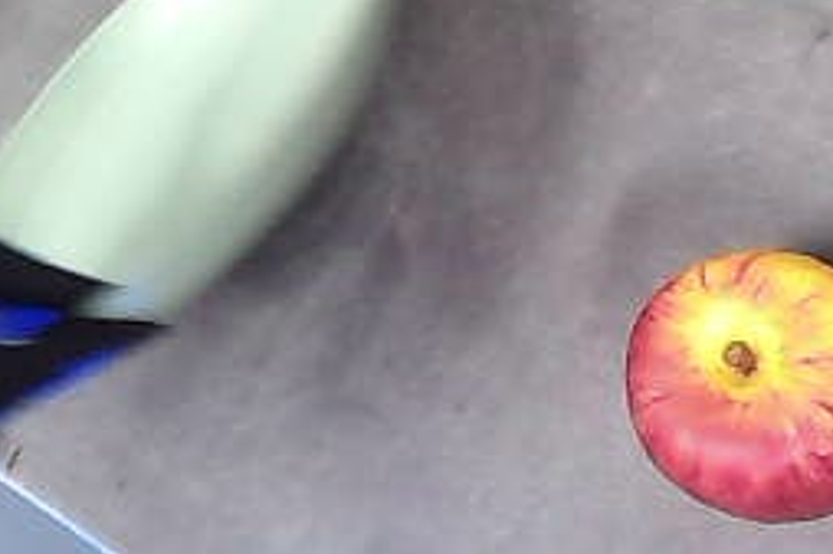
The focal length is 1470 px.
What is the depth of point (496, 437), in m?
0.461
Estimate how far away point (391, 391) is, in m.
0.479
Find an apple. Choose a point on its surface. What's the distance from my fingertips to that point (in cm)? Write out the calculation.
Where the fingertips would meet: at (415, 421), depth ≈ 13.4 cm
Apple: at (765, 355), depth ≈ 37.7 cm
Forward = object depth - fingertip depth = 37.7 - 13.4 = 24.3 cm
Right of the fingertips ≈ 8.9 cm
Down from the fingertips ≈ 3.0 cm
Distance = √(forward² + right² + down²) = √(24.3² + 8.9² + 3.0²) = 26.1 cm
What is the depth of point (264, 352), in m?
0.502
